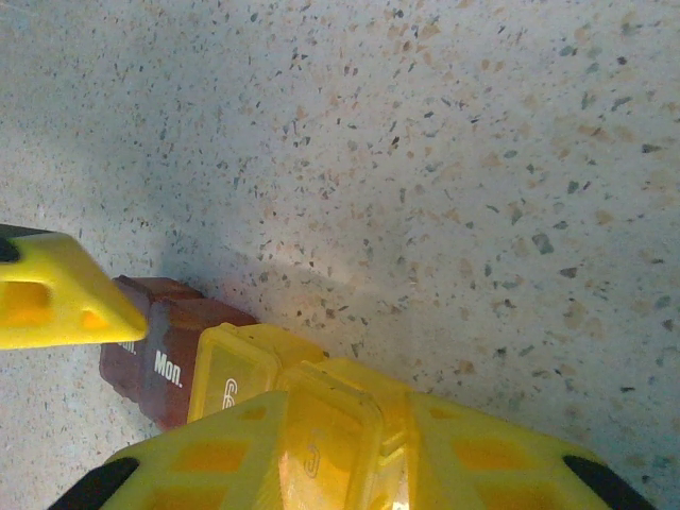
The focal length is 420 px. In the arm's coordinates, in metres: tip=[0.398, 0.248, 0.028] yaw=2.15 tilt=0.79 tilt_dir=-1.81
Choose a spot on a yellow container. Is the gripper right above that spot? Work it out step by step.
Yellow container: at (241, 360)
Where the gripper would land: (347, 413)
Offset right in the image ≈ -0.027 m
Offset up in the image ≈ 0.010 m
Image right, in the arm's axes = (cos(yaw), sin(yaw)) = (cos(2.15), sin(2.15)) = (-0.547, 0.837)
Image up, in the arm's axes = (-sin(yaw), cos(yaw)) = (-0.837, -0.547)
Move = offset right * image right + offset up * image up = -0.027 * (-0.547, 0.837) + 0.010 * (-0.837, -0.547) = (0.006, -0.028) m
Target = tip + move = (0.398, 0.248) + (0.006, -0.028) = (0.404, 0.220) m
Distance to move = sqrt(0.006^2 + (-0.028)^2) = 0.029 m
Lined up (within 0.02 m)? 0.029 >= 0.02, so no
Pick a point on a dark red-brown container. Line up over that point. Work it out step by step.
Dark red-brown container: at (177, 323)
Where the gripper would land: (347, 413)
Offset right in the image ≈ -0.055 m
Offset up in the image ≈ 0.018 m
Image right, in the arm's axes = (cos(yaw), sin(yaw)) = (cos(2.15), sin(2.15)) = (-0.547, 0.837)
Image up, in the arm's axes = (-sin(yaw), cos(yaw)) = (-0.837, -0.547)
Move = offset right * image right + offset up * image up = -0.055 * (-0.547, 0.837) + 0.018 * (-0.837, -0.547) = (0.015, -0.056) m
Target = tip + move = (0.398, 0.248) + (0.015, -0.056) = (0.413, 0.192) m
Distance to move = sqrt(0.015^2 + (-0.056)^2) = 0.058 m
Lined up before the move (within 0.02 m)? 0.058 >= 0.02, so no
